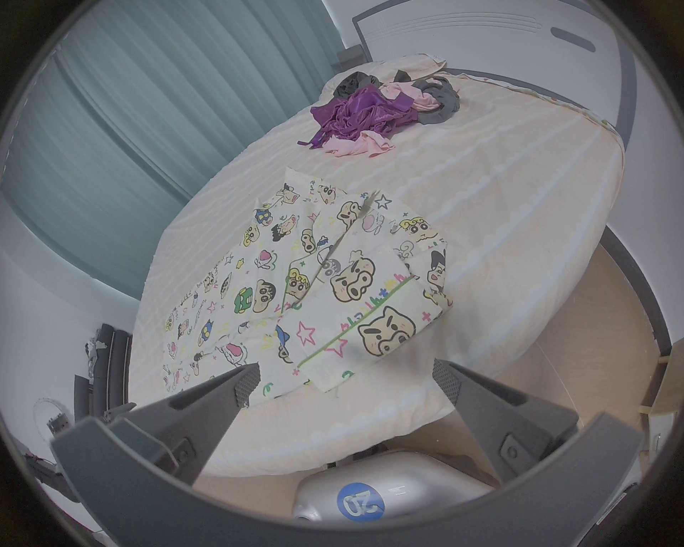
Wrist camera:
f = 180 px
<question>Pixel [414, 258] and pixel [278, 268]: which of them is farther from the lens?
a) pixel [278, 268]
b) pixel [414, 258]</question>
<answer>a</answer>
<question>So which is further, pixel [321, 138] or pixel [378, 252]?
a) pixel [378, 252]
b) pixel [321, 138]</question>
<answer>b</answer>
<question>What depth does the camera see pixel [508, 229] at?
a) 0.120 m
b) 0.056 m
c) 0.175 m
d) 0.082 m</question>
<answer>c</answer>
<question>Give the depth of pixel [291, 137] relative to the camera.
a) 0.643 m
b) 6.358 m
c) 2.962 m
d) 1.380 m</question>
<answer>a</answer>
<question>If I'm looking through this camera, how far away is pixel [454, 197]?
a) 0.132 m
b) 0.227 m</question>
<answer>b</answer>
<question>need distance pixel [278, 268] to pixel [321, 138]
a) 0.197 m
b) 0.422 m</question>
<answer>b</answer>
<question>how far between pixel [378, 252] and pixel [291, 137]
a) 0.418 m
b) 0.129 m
c) 0.753 m
d) 0.232 m</question>
<answer>c</answer>
